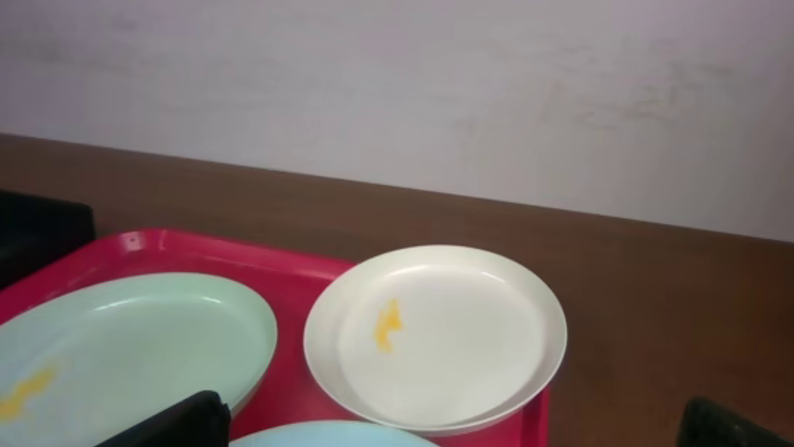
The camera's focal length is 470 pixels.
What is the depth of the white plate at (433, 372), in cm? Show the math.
Actual size ~ 18.3 cm
Opposite edges: (305, 340), (565, 340)
Apparent size = 565 - 305 = 260 px
Distance = focal length * actual size / apparent size = 470 * 18.3 / 260 = 33.1 cm
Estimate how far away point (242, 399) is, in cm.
28.5
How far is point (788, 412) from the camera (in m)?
0.336
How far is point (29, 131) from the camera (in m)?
0.700
